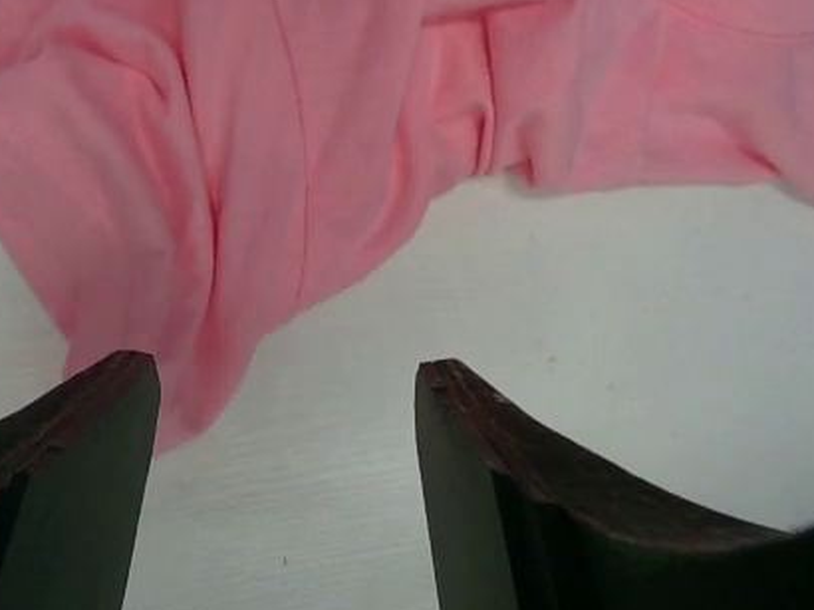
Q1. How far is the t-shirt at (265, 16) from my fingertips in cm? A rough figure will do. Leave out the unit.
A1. 12

